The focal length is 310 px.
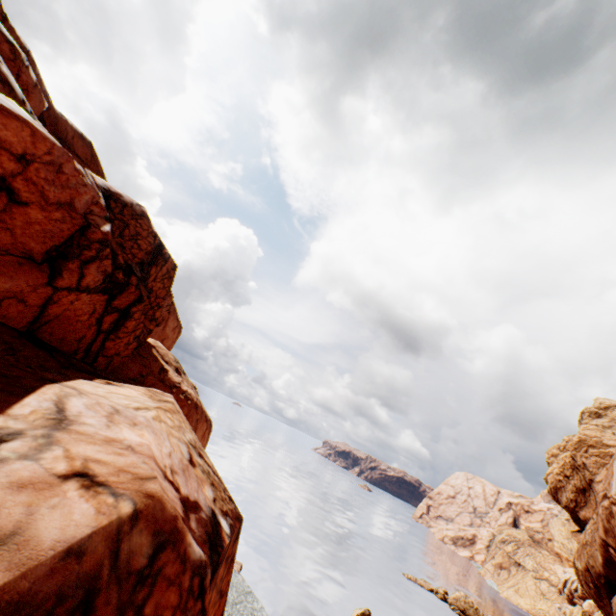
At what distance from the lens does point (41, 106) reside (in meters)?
19.8

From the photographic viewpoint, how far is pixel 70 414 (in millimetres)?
6184

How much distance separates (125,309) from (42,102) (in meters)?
16.6

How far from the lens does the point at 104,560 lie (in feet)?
13.6

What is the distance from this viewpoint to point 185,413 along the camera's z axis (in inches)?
765

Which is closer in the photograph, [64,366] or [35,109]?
[64,366]

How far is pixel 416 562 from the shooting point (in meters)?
70.0

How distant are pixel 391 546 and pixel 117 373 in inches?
3310

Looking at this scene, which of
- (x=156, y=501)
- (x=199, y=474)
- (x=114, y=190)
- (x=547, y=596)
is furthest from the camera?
(x=547, y=596)

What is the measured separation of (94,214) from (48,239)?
2563 mm

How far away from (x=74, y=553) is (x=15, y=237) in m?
10.0

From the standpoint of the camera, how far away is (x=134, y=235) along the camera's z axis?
49.3ft

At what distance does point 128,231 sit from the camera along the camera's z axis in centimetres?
1472

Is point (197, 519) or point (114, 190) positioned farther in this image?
point (114, 190)

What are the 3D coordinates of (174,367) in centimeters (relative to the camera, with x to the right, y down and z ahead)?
(-1023, 454, 2362)

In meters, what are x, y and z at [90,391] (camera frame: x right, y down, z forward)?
(-5.42, 2.08, 7.69)

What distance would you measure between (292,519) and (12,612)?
68.0 m

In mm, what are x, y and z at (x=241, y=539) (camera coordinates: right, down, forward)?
(-9115, 31542, 41969)

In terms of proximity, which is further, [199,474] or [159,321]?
[159,321]

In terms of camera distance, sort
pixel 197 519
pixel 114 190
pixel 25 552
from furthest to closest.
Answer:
pixel 114 190, pixel 197 519, pixel 25 552

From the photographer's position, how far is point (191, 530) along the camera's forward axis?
571 centimetres

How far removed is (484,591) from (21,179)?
107m

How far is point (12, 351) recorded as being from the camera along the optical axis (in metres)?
7.99
